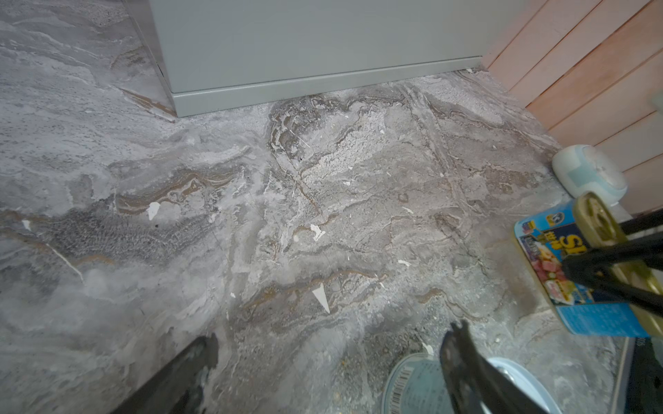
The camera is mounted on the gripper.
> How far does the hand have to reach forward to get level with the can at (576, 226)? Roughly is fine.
That'd be 91 millimeters.
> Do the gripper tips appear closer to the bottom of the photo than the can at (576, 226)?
Yes.
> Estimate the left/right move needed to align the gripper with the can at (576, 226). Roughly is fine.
It comes to 195 millimeters to the right.
